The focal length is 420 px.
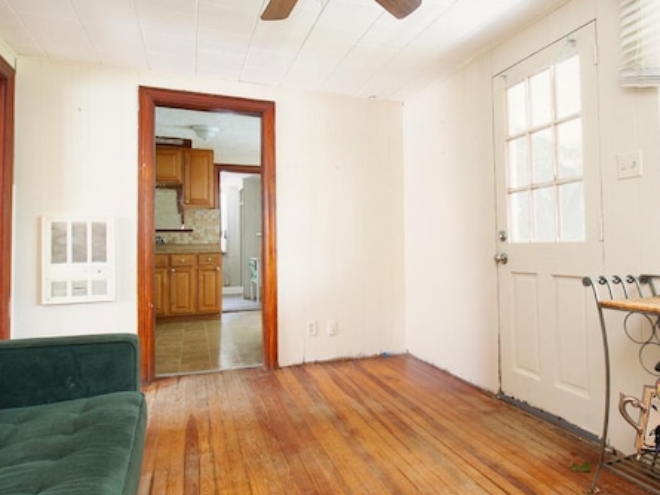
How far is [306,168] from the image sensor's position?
11.6ft

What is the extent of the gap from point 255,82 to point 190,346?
101 inches

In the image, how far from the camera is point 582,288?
2025 mm

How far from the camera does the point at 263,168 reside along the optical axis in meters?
3.45

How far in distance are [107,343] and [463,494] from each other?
151cm

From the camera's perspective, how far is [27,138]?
118 inches

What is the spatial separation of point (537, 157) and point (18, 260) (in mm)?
3358

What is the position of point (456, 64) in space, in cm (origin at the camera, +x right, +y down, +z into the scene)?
(90, -131, 292)

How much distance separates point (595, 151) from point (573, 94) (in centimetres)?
36

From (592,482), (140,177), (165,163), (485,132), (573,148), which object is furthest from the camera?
(165,163)

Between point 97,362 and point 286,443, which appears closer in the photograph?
point 97,362

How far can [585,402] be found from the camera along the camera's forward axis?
6.64 ft

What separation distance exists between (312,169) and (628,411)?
268 cm

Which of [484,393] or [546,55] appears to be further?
[484,393]

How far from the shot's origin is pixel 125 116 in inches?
124

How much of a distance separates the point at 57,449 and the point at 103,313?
2.03 metres

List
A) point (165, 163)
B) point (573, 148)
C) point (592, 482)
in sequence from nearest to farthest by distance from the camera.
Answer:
point (592, 482), point (573, 148), point (165, 163)

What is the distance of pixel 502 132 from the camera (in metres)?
2.55

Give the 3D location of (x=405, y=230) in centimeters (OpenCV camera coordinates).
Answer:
(70, -16, 379)

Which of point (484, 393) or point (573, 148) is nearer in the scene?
point (573, 148)

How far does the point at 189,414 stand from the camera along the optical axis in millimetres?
2577

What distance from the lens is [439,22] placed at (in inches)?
93.2

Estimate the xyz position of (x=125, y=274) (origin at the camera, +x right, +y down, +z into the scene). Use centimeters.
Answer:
(-144, 19, 315)
